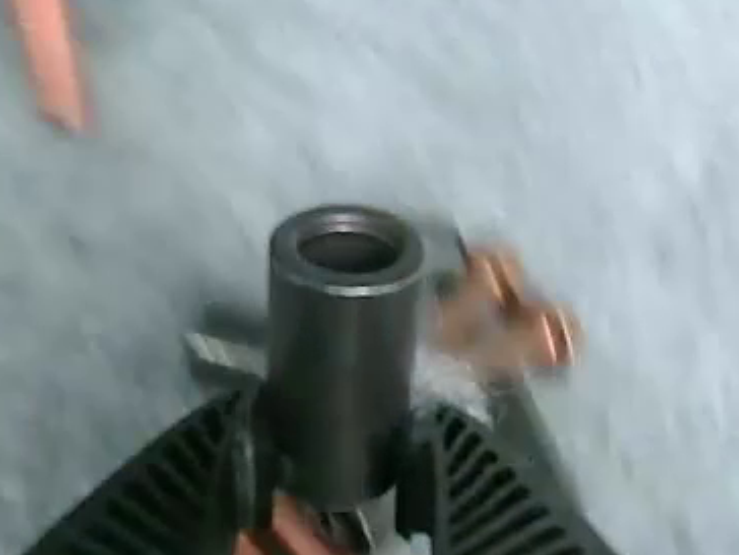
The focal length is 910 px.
Operator: Distance from camera to the point at (358,106): does it exceed 16 cm?
Robot: yes
Operator: Depth to the dark sleeve at (342,338), please.
Robot: 10.7 cm
Operator: what's the real distance the point at (273,190) to the dark sleeve at (342,338)
Robot: 13.1 cm
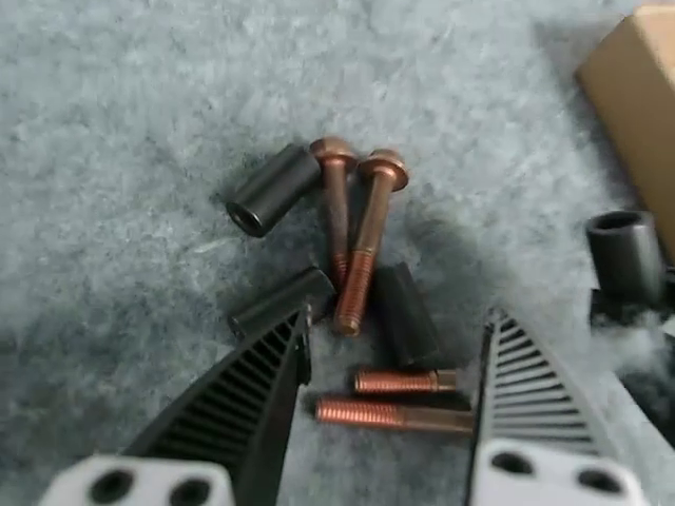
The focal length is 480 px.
Operator: Distance from camera to the sleeve at (406,310): does it exceed 21 cm?
Robot: no
Operator: Depth to the point at (53,65), please.
Robot: 17.2 cm
Operator: what's the real distance the point at (383,445) to the sleeve at (406,310)
Robot: 4.5 cm
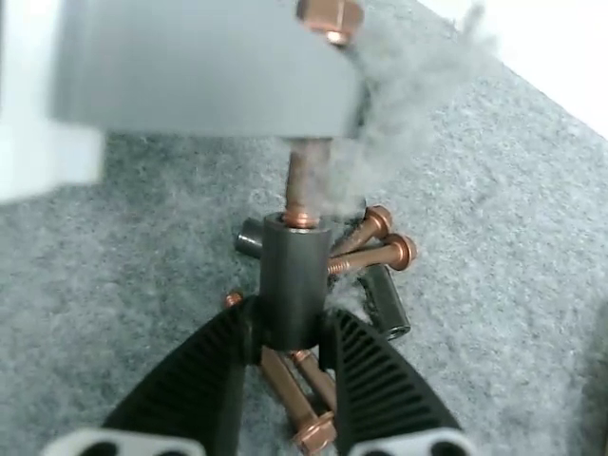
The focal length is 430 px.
Operator: Distance from camera to the point at (175,203): does it exceed 9 cm?
Robot: yes
Operator: Depth to the point at (362,435), please.
Robot: 8.0 cm
Operator: what's the real distance the loose bolts at (379,255) to the point at (482,193)
Robot: 11.8 cm
